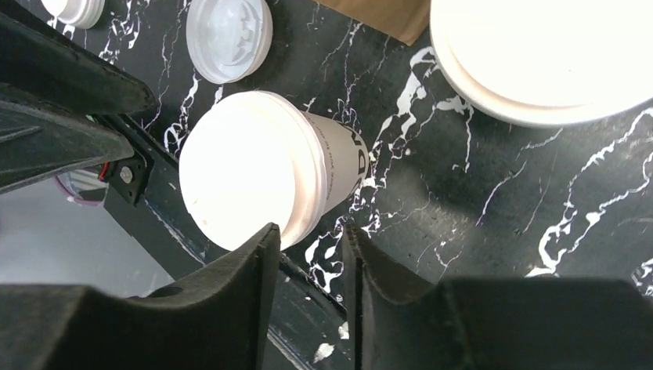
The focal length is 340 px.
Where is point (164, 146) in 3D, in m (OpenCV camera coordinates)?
(-0.181, -0.043, 0.376)

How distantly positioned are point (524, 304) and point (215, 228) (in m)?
0.171

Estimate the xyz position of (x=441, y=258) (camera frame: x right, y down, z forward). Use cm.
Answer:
(8.7, 5.6, 25.6)

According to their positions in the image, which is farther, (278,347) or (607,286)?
(278,347)

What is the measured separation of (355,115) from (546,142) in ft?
0.435

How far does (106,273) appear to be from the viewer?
0.469 metres

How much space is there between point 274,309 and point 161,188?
0.189m

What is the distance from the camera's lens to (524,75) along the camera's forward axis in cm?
11.6

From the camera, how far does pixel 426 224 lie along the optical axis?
0.257 metres

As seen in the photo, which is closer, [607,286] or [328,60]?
[607,286]

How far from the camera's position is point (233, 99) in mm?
175

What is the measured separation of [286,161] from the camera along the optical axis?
0.160m

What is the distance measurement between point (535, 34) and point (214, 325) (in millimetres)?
128

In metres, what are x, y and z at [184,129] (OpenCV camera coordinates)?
(-0.150, -0.058, 0.357)

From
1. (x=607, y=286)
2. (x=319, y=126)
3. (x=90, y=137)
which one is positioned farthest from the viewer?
(x=319, y=126)

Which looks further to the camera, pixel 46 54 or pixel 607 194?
pixel 607 194

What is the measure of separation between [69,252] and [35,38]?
0.460 meters

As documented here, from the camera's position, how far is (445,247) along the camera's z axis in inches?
9.97

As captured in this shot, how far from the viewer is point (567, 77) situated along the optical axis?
0.364 feet

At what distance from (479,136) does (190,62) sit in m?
0.279

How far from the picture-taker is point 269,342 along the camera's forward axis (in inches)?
13.61

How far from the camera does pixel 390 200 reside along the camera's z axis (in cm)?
26.7

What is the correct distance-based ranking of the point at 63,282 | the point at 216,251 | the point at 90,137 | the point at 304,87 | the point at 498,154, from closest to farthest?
the point at 90,137, the point at 498,154, the point at 304,87, the point at 216,251, the point at 63,282
